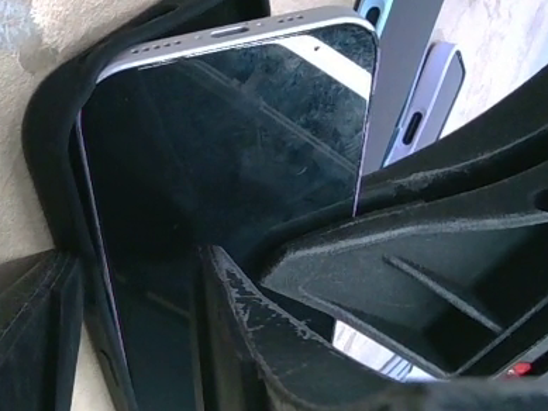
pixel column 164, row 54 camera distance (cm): 12.0
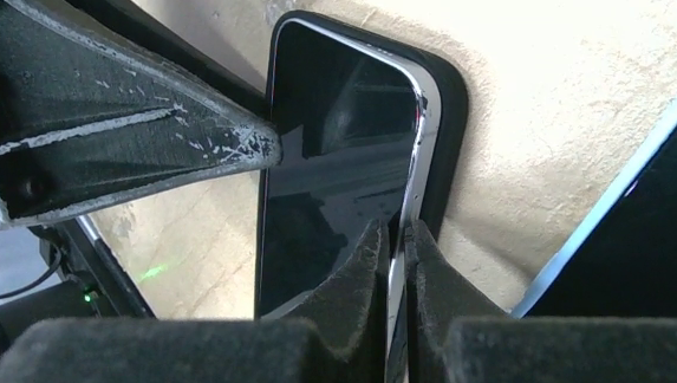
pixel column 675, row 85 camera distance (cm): 10.1
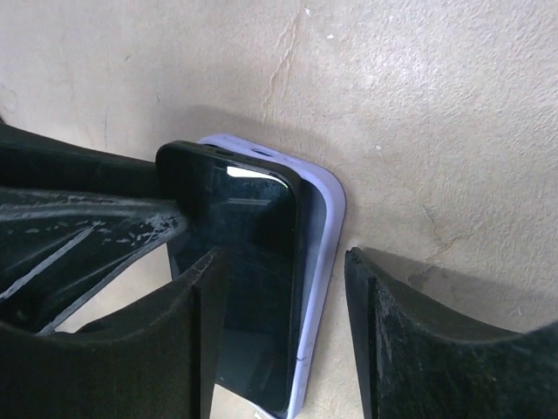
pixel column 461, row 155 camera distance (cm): 11.4
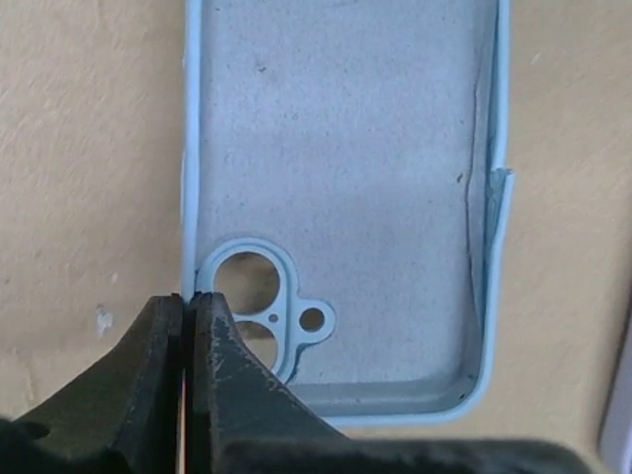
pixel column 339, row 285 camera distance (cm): 16.3
